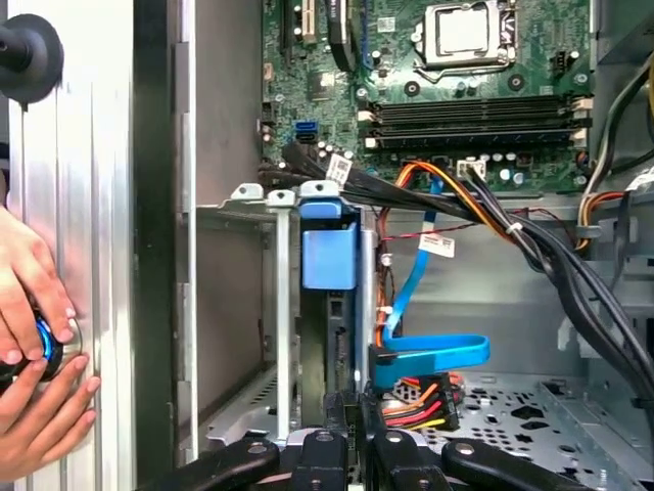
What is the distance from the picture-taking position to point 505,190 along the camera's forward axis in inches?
11.76

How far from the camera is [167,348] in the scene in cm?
17.7

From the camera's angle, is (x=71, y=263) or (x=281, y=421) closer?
(x=281, y=421)

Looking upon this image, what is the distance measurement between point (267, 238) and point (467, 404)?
0.20m

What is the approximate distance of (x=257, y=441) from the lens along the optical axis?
110mm

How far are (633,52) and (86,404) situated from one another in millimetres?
532

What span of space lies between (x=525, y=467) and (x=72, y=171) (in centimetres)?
43.0

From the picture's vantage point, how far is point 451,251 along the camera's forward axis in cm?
26.8

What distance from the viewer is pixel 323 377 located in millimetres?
186

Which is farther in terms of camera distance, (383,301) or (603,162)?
(603,162)

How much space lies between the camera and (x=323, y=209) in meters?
0.18

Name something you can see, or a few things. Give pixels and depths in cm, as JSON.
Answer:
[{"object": "board", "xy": [461, 92], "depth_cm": 30.1}, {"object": "disk", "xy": [329, 251], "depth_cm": 18.0}]

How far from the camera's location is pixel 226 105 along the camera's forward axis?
0.887 ft

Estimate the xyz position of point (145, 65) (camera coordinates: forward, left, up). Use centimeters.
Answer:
(17.6, 7.9, 8.1)

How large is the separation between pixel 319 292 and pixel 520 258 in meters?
0.20

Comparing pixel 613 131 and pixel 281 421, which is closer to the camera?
pixel 281 421

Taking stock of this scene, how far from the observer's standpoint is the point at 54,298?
1.192 feet

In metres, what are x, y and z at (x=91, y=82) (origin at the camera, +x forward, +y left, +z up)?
(0.381, 0.223, 0.160)
